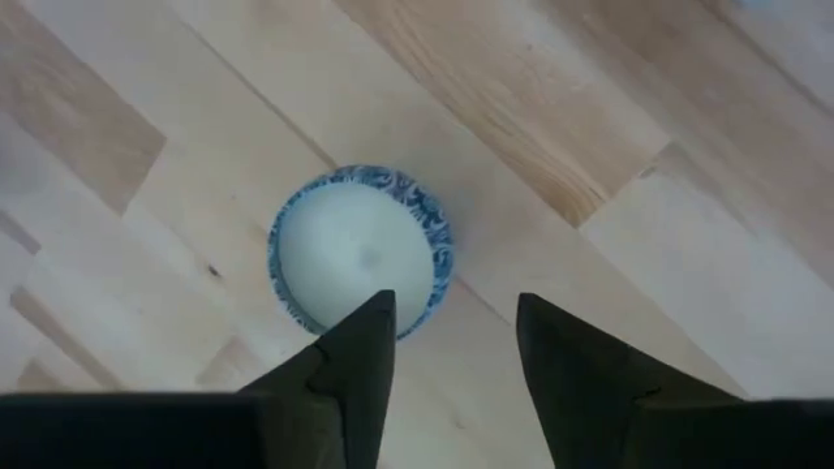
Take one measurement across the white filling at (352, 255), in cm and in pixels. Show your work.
Real span ≈ 5.3 cm
Edges: (279, 250), (431, 261)
Span in the image = √((431 − 279)² + (261 − 250)²) = 152 px
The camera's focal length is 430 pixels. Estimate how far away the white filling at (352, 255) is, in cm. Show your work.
Depth = focal length × real span ÷ span in the image = 430 × 5.3 ÷ 152 = 15.0 cm
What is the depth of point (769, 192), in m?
0.14
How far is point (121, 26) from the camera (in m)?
0.17
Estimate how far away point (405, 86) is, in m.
0.15
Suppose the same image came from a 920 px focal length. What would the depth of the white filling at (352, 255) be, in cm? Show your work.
Depth = focal length × real span ÷ span in the image = 920 × 5.3 ÷ 152 = 32.1 cm
